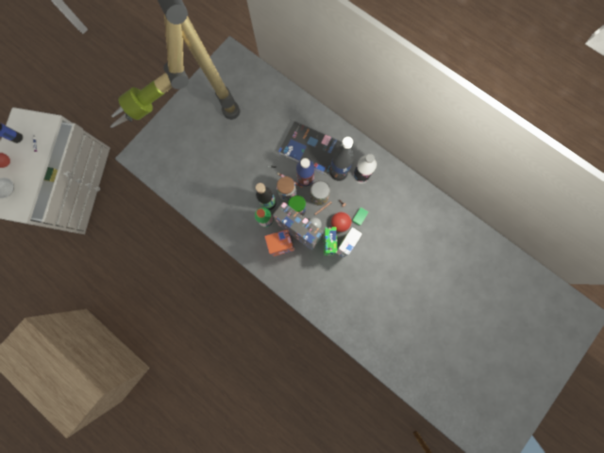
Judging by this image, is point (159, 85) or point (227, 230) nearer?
point (159, 85)

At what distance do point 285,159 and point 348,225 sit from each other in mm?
385

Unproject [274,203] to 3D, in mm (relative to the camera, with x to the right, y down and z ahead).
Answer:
(-110, -91, 1247)

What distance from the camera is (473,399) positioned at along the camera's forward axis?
116.4cm

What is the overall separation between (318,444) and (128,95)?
1.938 meters

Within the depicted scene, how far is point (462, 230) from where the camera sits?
1.263 m

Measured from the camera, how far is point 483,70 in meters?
2.143

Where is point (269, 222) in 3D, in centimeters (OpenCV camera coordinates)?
(-12.6, -1.6, 122.3)

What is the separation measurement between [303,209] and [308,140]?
32.7 cm

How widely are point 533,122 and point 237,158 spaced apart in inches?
77.97

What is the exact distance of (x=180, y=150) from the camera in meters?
1.340

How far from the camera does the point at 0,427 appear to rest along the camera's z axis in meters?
1.842

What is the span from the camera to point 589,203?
1.033 meters

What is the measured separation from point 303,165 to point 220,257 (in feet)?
3.513

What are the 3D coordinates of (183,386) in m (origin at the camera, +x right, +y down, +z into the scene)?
(-0.695, 0.939, 1.860)

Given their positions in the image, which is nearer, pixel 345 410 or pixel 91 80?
pixel 345 410

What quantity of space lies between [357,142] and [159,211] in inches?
53.68

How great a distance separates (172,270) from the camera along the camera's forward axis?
1.969 metres

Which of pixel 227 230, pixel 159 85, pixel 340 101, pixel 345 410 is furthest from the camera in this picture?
pixel 345 410

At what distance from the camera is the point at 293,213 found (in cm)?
105.7

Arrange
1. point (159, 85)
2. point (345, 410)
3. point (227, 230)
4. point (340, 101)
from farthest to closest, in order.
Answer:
point (345, 410) > point (340, 101) > point (227, 230) > point (159, 85)

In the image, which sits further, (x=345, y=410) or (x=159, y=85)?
(x=345, y=410)

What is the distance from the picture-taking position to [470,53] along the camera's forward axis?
2.165 m
